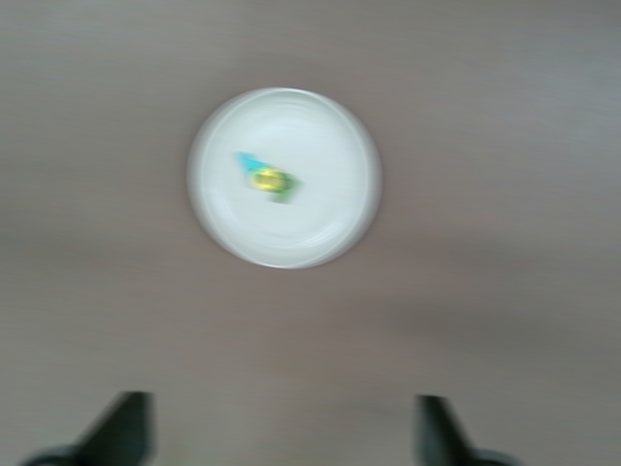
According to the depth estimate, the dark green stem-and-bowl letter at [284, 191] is 52 centimeters from the camera.
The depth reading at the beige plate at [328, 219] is 53 centimeters.
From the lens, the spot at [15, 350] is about 58 centimeters away.
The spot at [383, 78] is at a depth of 50 centimeters.
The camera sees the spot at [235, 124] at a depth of 50 centimeters.
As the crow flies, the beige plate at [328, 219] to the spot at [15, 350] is 43 centimeters.
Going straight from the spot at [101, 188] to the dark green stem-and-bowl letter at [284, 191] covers 21 centimeters.
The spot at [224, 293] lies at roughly 56 centimeters from the camera.
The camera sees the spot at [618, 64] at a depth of 49 centimeters.
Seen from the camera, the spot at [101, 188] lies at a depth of 53 centimeters.
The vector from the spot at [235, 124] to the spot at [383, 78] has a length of 17 centimeters.
